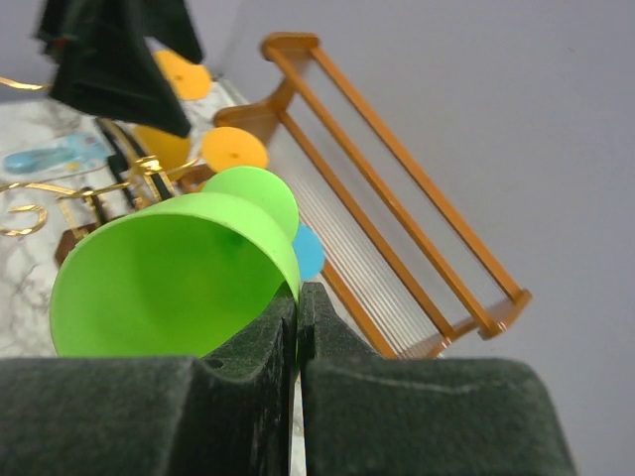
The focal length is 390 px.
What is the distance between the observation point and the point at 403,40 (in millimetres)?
624

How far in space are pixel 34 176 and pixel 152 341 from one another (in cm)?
59.4

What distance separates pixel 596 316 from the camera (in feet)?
1.87

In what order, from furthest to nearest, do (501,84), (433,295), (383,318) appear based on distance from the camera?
(383,318) → (433,295) → (501,84)

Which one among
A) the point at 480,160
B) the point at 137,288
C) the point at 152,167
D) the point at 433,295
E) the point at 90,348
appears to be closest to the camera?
the point at 90,348

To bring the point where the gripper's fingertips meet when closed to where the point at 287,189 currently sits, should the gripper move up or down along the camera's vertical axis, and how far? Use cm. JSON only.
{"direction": "up", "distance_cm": 5.4}

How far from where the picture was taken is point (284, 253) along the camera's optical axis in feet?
0.44

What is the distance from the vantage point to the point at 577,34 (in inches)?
18.72

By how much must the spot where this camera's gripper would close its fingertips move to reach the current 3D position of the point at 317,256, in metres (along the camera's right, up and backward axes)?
(0.004, 0.000, -0.276)

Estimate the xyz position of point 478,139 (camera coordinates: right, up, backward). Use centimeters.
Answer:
(24.6, 15.5, -60.0)

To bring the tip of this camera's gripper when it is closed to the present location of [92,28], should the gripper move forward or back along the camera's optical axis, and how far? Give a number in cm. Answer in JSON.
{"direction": "forward", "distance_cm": 5.4}

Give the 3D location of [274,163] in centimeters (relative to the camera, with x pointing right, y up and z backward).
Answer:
(-9.3, 15.9, -80.9)

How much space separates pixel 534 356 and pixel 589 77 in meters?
0.44

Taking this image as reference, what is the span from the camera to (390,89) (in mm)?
671

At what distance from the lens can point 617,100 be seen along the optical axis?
471mm

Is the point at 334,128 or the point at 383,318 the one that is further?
the point at 383,318

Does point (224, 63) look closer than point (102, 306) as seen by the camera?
No

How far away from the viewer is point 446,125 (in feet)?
2.05

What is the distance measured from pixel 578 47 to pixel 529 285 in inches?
13.53

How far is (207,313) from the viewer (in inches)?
6.91

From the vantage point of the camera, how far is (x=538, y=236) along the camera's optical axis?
0.59m

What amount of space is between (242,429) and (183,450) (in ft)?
0.07

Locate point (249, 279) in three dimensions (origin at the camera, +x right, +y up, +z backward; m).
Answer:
(-0.032, -0.018, -0.180)

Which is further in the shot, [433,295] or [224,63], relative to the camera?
[224,63]

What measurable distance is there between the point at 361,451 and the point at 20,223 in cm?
68.3

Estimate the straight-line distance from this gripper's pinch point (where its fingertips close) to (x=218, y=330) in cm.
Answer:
5.1

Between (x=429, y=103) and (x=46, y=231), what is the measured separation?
620mm
